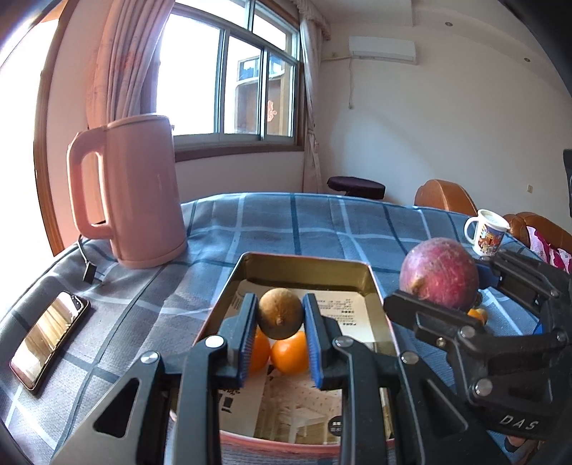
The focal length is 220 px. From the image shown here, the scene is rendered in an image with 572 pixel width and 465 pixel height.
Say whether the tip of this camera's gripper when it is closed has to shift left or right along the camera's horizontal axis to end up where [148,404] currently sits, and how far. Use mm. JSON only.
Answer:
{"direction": "left", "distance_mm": 39}

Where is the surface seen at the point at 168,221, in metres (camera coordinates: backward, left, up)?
(-0.312, 0.175, 0.037)

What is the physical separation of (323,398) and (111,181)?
1.175ft

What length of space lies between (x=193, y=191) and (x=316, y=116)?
177.0cm

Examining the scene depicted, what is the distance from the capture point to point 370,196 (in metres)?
1.977

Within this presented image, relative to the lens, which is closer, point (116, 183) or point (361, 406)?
point (361, 406)

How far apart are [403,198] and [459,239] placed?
211.5 centimetres

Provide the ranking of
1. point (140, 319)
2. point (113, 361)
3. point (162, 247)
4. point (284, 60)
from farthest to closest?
point (284, 60), point (162, 247), point (140, 319), point (113, 361)

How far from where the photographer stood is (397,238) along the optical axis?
39.4 centimetres

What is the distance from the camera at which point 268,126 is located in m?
1.844

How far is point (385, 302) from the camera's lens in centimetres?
10.0

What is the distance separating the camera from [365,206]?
1.444 ft

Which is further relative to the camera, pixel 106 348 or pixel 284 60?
pixel 284 60

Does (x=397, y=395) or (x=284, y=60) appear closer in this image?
(x=397, y=395)

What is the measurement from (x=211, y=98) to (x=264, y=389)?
1.575 meters

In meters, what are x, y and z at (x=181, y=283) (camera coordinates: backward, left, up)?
(-0.265, 0.130, -0.051)

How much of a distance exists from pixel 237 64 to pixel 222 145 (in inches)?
28.98

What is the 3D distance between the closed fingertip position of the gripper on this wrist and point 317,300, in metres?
0.130

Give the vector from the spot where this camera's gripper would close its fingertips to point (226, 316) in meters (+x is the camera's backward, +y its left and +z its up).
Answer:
(-0.076, 0.053, -0.037)

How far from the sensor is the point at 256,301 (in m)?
0.112

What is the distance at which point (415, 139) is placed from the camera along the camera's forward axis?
186.6 cm

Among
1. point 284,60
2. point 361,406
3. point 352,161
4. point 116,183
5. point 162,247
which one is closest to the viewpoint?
point 361,406

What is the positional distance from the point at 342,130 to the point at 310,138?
1.411 ft

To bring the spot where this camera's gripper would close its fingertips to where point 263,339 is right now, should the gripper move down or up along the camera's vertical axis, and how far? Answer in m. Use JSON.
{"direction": "down", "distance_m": 0.040}

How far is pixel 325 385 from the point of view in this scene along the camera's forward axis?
65mm

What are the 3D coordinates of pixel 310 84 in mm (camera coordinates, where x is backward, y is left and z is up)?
(-1851, -328, 1694)

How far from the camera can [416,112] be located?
1.728 m
